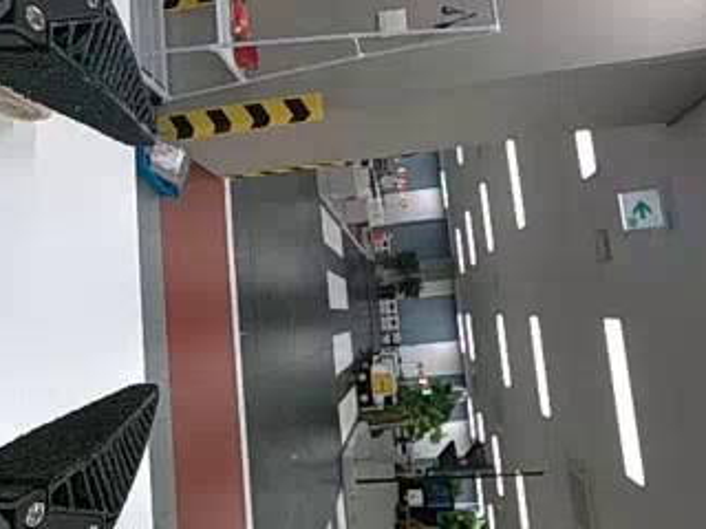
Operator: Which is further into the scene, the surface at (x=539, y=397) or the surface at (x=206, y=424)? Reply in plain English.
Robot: Depth comparison of the surface at (x=539, y=397) and the surface at (x=206, y=424): the farther is the surface at (x=539, y=397).
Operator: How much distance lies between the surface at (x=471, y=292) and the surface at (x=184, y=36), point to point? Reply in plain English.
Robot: Measured in 3D, the distance from the surface at (x=471, y=292) to the surface at (x=184, y=36) is 9.16 meters.
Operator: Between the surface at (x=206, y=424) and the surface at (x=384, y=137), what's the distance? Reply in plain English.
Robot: The surface at (x=206, y=424) and the surface at (x=384, y=137) sit about 1.83 meters from each other.
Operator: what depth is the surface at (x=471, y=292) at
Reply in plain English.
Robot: Along the camera's viewing axis, the surface at (x=471, y=292) is 10.63 meters out.
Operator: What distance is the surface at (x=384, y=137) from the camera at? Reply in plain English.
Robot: The surface at (x=384, y=137) lies at roughly 2.59 meters from the camera.
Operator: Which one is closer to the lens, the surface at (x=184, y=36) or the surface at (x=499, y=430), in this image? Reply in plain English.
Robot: Between the surface at (x=184, y=36) and the surface at (x=499, y=430), the lens is nearest to the surface at (x=184, y=36).
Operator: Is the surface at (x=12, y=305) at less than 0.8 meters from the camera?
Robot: Yes
